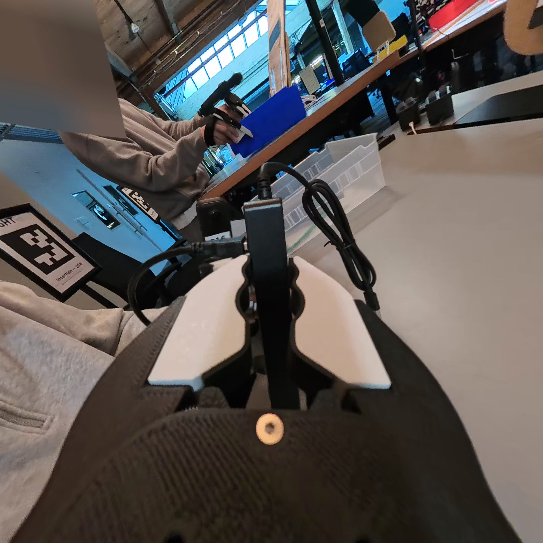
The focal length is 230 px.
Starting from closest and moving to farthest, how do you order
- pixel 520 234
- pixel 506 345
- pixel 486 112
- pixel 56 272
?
pixel 506 345 < pixel 520 234 < pixel 486 112 < pixel 56 272

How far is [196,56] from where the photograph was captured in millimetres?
4961

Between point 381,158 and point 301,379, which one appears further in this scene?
point 381,158

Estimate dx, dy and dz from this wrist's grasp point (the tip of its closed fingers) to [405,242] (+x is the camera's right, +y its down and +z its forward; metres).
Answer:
(0.188, -0.034, 0.173)

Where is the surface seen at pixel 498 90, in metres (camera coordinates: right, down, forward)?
(0.485, -0.386, 0.486)

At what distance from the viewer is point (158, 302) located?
4.395 feet

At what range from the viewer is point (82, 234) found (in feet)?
4.510

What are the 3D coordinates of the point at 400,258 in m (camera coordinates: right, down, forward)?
(0.170, -0.017, 0.300)

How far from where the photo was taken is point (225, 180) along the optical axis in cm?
72.8

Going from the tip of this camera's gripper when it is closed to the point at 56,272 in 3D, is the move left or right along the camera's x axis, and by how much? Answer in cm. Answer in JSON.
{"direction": "left", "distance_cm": 72.2}

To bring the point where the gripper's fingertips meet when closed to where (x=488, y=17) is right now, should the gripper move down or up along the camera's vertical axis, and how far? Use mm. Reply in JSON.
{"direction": "up", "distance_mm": 1392}

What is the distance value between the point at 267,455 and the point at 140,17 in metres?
6.278

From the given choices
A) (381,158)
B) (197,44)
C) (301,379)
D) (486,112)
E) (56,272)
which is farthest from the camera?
(197,44)

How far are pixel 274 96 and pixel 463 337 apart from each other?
2.786 feet

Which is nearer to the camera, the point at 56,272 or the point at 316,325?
the point at 316,325

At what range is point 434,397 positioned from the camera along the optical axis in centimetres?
6.1

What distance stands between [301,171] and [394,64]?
46.4 cm

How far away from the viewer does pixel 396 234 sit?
34.0 cm

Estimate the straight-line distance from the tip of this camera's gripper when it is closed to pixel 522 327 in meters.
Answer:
0.205

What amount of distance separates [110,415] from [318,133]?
0.868 meters

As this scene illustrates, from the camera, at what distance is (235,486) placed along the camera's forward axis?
0.042 meters

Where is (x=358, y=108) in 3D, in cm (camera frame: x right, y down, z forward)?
(29.5, -55.2, 77.0)

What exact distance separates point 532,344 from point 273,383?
19.3 centimetres

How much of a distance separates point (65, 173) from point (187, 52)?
3.537 meters

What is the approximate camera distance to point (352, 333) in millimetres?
79

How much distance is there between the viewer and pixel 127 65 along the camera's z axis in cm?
446.0

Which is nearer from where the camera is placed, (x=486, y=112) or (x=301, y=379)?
(x=301, y=379)
